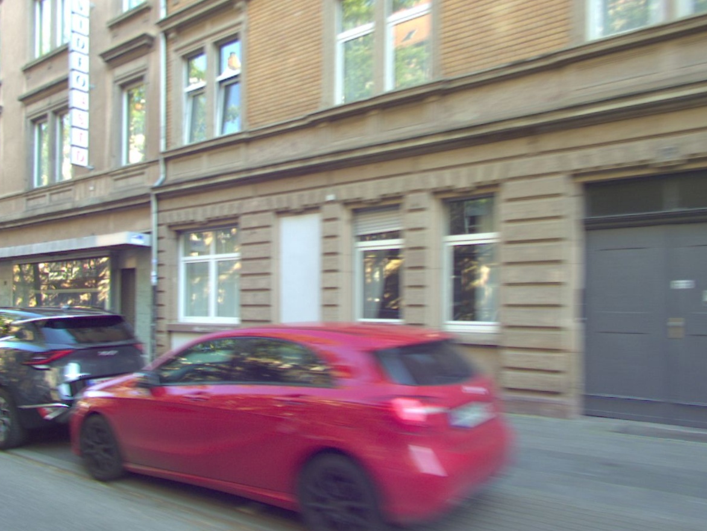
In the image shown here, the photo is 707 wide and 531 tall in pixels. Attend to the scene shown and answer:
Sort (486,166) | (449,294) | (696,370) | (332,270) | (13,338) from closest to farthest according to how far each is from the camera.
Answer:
1. (13,338)
2. (696,370)
3. (486,166)
4. (449,294)
5. (332,270)

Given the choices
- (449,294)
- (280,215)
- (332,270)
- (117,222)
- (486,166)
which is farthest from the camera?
(117,222)

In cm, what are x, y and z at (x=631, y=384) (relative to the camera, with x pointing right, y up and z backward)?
(350, -149, -825)

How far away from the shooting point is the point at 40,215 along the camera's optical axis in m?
15.7

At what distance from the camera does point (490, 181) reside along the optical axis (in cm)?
903

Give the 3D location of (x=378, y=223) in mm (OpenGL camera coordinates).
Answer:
(383, 672, -10302)

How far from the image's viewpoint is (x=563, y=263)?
8451 mm

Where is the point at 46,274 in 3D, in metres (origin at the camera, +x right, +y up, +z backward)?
(-9.72, -0.25, -17.88)

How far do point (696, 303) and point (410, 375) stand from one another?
18.1 feet

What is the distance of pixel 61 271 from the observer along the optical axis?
18.4m

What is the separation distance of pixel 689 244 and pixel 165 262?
938cm

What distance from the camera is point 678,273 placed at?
806 centimetres

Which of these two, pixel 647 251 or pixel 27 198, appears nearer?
pixel 647 251

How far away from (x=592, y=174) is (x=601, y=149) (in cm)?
31

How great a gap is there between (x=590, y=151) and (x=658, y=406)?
10.6ft

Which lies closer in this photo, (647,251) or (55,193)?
(647,251)

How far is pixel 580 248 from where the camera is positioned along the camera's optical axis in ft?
27.9

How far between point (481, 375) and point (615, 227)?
491cm

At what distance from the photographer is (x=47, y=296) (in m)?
16.5

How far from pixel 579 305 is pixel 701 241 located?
1.50 metres

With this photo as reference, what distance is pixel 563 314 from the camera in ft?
27.6

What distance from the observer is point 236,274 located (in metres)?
12.5

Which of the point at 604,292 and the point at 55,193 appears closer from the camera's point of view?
the point at 604,292
